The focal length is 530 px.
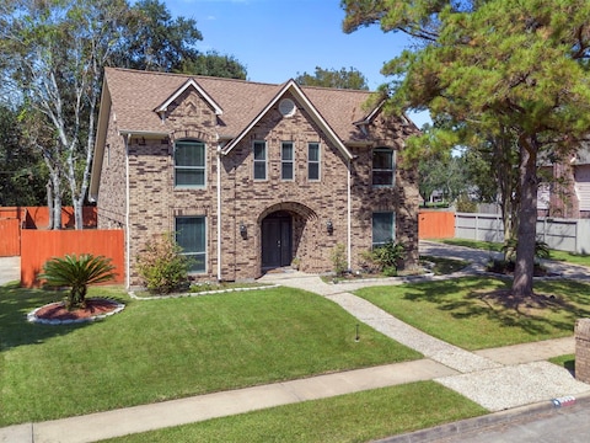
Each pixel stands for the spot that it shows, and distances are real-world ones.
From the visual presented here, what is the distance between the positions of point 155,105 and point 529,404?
15.4 meters

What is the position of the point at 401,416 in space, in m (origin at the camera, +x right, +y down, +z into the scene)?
(1.67, 3.06, 8.18)

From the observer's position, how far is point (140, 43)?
136 ft

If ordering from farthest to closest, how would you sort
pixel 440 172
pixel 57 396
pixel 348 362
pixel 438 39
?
pixel 440 172 → pixel 438 39 → pixel 348 362 → pixel 57 396

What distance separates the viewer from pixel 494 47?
11.5 m

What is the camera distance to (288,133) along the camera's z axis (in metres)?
19.7

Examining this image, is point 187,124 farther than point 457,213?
No

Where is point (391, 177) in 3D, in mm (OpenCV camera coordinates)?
(4026, -1820, 21729)

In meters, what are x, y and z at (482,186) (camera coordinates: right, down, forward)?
(10.65, -1.99, 29.34)

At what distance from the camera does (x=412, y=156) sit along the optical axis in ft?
44.7

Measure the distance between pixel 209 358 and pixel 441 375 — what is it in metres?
4.82

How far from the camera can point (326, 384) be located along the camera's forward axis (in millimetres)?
9850

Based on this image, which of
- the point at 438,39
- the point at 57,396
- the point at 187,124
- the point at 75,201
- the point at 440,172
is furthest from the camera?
the point at 440,172

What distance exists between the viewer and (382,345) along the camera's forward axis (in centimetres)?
1214

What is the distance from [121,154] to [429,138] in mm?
11324

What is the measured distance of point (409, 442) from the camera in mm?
7578

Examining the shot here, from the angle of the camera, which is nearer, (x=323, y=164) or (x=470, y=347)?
(x=470, y=347)

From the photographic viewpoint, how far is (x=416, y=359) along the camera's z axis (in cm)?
1128

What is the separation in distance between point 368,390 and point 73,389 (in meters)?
5.29

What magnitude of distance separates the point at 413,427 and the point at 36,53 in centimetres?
3094

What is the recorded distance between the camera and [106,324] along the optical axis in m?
13.5

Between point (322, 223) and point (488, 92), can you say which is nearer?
point (488, 92)

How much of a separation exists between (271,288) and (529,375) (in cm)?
934
